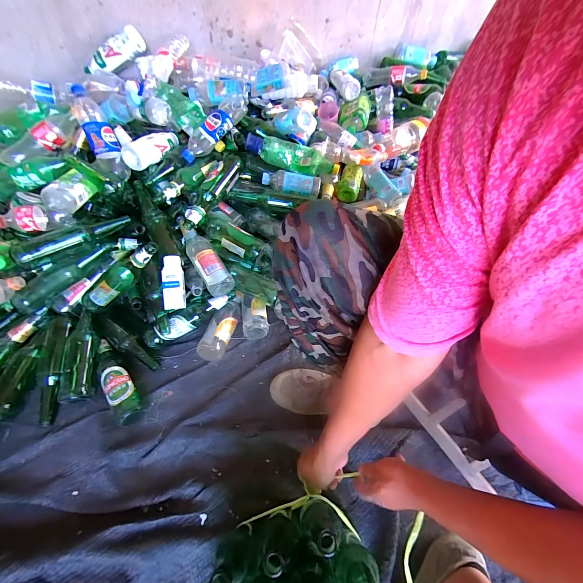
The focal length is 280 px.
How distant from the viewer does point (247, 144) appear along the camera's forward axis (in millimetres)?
830

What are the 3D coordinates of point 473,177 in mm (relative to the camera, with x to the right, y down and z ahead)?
(113, -71, 173)

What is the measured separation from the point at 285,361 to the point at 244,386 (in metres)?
0.124

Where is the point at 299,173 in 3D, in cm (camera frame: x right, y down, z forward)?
(2.4, -34.5, 81.6)

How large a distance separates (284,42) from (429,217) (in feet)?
3.590

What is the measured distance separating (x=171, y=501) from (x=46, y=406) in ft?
1.187

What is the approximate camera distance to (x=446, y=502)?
341 millimetres

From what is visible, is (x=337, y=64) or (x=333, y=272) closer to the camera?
(x=333, y=272)

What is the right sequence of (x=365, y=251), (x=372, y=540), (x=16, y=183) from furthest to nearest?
(x=16, y=183), (x=372, y=540), (x=365, y=251)

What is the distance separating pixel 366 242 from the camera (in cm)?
33.5

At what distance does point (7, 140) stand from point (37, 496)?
900 millimetres

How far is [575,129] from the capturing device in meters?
0.133

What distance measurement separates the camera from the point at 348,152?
2.822 feet

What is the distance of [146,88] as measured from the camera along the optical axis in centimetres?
83.4

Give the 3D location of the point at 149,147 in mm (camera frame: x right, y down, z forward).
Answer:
(-378, -382, 740)

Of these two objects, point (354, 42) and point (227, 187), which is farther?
point (354, 42)

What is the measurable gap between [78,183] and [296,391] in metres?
0.720

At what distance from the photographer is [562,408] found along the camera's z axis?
0.205 metres

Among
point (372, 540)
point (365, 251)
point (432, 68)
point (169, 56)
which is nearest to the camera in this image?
point (365, 251)

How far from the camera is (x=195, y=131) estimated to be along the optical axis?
0.786m

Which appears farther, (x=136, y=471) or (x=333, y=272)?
(x=136, y=471)

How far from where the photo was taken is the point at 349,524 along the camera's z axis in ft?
1.811

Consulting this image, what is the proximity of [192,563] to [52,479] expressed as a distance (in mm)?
342
